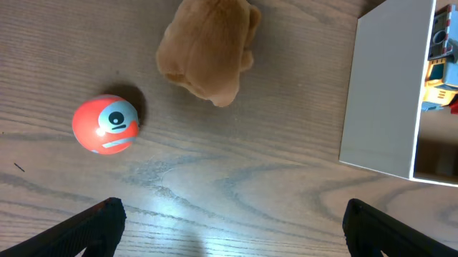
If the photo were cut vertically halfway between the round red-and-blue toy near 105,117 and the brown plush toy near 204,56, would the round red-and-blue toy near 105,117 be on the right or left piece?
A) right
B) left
B
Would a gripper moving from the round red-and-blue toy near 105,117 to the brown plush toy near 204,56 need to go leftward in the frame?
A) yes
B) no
B
